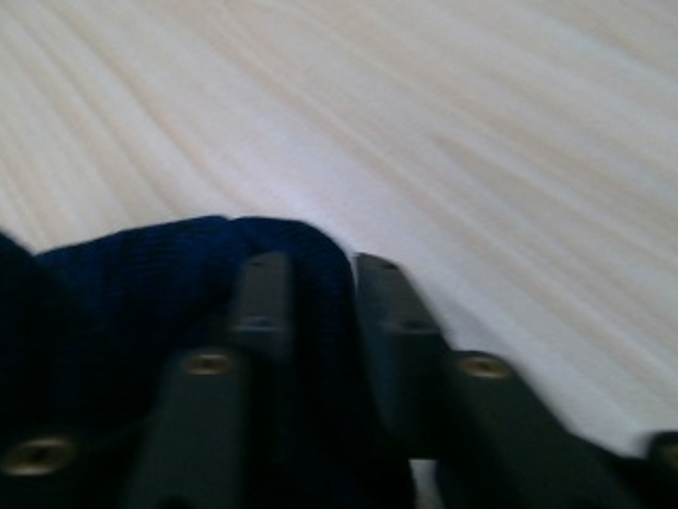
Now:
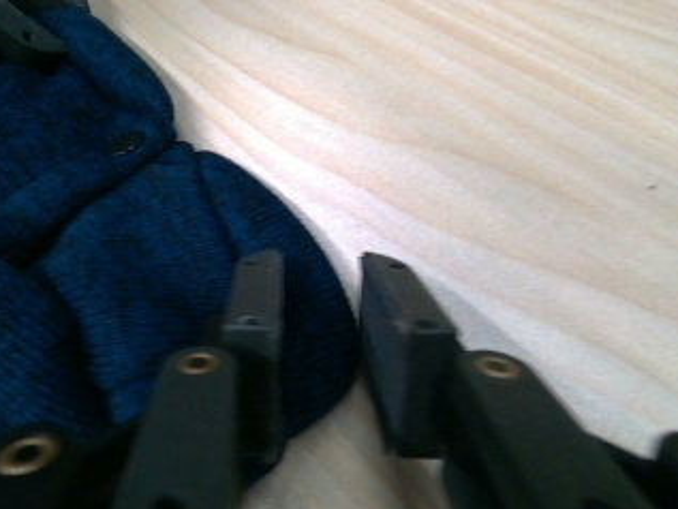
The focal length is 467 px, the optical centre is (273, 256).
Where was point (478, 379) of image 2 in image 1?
on the gripper
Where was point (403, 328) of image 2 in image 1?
on the gripper
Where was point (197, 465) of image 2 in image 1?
on the gripper
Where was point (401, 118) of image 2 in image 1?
hidden
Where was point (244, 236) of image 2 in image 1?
moved
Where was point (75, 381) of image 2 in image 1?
moved
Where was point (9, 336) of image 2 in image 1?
moved
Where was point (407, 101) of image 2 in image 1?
hidden
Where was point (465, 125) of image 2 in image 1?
hidden
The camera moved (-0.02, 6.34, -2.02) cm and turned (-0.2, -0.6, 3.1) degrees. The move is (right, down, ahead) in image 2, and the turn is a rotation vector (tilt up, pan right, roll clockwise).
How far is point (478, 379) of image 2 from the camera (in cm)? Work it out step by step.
In image 1: it moves with the camera, so can't triangulate
Depth by eye ~ 6.4 cm
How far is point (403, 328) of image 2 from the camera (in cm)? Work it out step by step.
In image 1: it moves with the camera, so can't triangulate
Depth by eye ~ 7.0 cm
